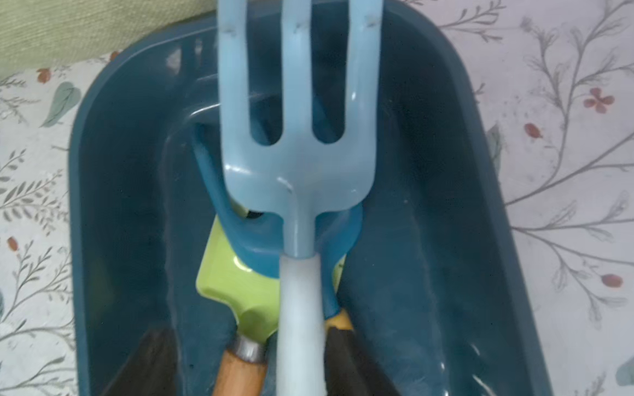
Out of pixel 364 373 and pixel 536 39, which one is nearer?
pixel 364 373

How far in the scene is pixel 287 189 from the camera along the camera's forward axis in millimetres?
153

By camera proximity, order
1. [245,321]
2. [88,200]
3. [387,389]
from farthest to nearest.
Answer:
[245,321]
[88,200]
[387,389]

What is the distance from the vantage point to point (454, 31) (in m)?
0.208

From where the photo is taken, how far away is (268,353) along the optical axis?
0.646 feet

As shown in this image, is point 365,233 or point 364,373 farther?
point 365,233

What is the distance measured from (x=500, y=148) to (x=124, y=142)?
0.627ft

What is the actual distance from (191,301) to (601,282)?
19.9cm

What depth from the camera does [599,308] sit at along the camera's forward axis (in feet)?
0.672

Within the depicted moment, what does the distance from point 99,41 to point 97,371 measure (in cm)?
13.8

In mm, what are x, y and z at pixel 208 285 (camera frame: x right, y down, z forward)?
(-58, 42, 193)

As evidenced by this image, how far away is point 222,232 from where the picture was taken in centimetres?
19.4

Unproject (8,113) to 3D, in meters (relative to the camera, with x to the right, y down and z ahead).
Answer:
(-0.210, -0.052, 0.211)

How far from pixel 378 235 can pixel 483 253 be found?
0.200 feet

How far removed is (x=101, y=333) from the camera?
14.9cm

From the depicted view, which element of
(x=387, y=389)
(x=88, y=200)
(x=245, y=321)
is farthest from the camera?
(x=245, y=321)

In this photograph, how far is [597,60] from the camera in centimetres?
20.6

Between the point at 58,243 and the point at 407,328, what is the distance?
0.206m

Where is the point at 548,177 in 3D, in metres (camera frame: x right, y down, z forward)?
(0.111, -0.012, 0.206)

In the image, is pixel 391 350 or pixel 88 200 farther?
pixel 391 350

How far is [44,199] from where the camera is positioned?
0.209 m

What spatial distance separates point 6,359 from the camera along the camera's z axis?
209mm

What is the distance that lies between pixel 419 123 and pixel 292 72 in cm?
6.8
